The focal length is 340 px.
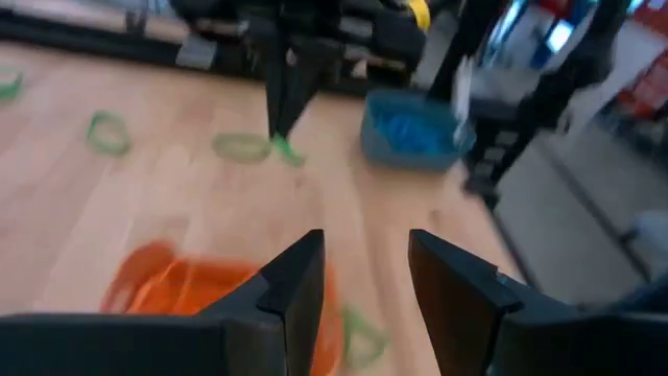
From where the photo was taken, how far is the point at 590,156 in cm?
258.5

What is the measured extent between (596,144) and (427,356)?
10.659 ft

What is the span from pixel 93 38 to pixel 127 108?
166mm

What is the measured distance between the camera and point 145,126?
41.8 cm

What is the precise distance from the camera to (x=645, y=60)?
2.734m

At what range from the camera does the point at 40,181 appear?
328 mm

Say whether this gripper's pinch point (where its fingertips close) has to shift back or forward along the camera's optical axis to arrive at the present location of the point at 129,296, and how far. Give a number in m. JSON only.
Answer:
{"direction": "forward", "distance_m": 0.125}

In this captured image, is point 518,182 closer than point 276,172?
No

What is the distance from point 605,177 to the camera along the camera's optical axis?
7.866 ft

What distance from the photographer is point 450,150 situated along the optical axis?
0.504 m

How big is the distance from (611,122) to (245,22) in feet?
12.347

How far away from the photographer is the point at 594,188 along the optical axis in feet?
7.373

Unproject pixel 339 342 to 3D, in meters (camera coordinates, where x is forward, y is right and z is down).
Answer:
(0.232, 0.002, 0.104)

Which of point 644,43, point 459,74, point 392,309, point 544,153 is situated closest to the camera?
point 392,309

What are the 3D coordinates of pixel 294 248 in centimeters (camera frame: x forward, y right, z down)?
(9.0, -1.1, 1.5)

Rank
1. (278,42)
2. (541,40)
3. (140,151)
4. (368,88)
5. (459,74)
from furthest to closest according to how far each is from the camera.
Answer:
(541,40) → (368,88) → (459,74) → (140,151) → (278,42)

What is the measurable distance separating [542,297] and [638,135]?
3.759 meters

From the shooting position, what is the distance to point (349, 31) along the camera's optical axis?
24.2cm

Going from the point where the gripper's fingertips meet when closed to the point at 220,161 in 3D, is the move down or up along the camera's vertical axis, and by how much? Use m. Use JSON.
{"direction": "up", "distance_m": 0.055}

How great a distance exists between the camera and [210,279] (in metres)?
0.270

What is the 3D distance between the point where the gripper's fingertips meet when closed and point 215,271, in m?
0.199

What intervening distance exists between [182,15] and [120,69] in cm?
32.2

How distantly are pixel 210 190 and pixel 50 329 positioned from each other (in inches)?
14.01

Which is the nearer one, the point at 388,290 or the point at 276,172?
the point at 388,290

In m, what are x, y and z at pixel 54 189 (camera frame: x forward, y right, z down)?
(0.326, -0.275, -0.002)

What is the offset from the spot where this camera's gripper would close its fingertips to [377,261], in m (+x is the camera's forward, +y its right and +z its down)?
(0.252, 0.033, 0.056)

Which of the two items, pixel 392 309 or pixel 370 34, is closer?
pixel 370 34
